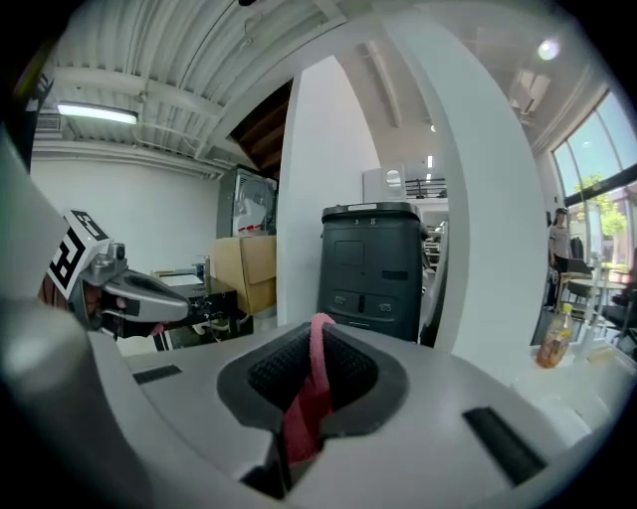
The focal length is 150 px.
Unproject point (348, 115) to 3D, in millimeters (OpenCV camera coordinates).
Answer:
(388, -1785, 1545)

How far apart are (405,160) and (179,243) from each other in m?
6.244

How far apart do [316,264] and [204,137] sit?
8.164ft

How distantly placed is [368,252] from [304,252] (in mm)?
440

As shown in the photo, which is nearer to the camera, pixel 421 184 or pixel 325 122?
pixel 325 122

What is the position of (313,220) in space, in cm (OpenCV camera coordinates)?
(-4.3, -22.3, 103.5)

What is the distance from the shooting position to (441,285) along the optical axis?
0.767 metres

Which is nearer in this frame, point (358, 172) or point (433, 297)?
point (433, 297)

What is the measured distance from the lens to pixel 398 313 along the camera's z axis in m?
0.616

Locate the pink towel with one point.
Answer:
[314, 370]

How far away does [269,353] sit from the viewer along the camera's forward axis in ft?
0.201

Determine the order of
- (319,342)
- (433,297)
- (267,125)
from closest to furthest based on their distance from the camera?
(319,342), (433,297), (267,125)

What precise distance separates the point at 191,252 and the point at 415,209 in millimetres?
3503

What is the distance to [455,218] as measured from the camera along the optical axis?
0.330m

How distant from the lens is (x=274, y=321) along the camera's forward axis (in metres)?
1.177

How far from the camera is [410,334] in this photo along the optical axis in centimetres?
60.9

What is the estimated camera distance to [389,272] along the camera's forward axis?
2.096 feet

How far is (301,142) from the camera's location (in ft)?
2.905
